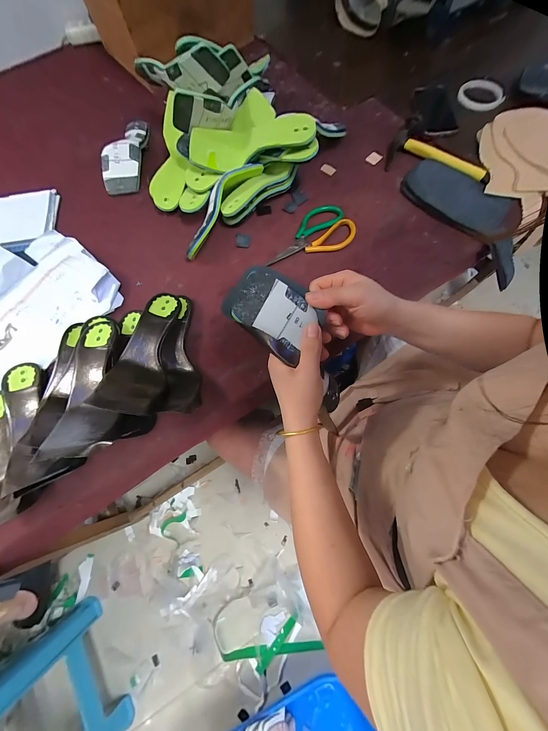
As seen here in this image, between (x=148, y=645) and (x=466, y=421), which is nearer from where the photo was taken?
(x=466, y=421)

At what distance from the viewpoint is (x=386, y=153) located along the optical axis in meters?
0.570

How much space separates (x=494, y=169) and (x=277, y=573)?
1250 millimetres

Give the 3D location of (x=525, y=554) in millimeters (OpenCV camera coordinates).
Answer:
(126, 95, 134)

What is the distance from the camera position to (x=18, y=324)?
18.71 inches

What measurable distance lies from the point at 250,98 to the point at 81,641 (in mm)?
1508

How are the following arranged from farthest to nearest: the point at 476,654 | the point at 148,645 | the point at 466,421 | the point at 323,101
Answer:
the point at 148,645, the point at 323,101, the point at 466,421, the point at 476,654

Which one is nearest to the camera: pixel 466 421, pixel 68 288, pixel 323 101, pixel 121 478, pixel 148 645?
pixel 466 421

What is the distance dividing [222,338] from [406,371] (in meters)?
0.341

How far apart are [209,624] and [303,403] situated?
105.0 centimetres

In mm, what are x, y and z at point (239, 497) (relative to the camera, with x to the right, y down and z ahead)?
(-132, 509, 1029)

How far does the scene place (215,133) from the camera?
485 millimetres

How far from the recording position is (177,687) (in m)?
0.850

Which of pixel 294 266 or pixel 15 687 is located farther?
pixel 15 687

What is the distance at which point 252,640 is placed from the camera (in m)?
0.881

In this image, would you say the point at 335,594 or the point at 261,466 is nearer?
the point at 335,594

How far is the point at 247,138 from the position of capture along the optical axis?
498 mm

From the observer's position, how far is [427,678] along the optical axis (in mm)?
130

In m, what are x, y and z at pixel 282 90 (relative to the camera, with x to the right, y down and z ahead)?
(0.021, -0.680, 0.661)

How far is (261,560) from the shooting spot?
948mm

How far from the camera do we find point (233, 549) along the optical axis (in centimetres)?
96.9

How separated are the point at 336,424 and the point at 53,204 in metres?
0.736

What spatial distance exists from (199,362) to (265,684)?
3.567 feet
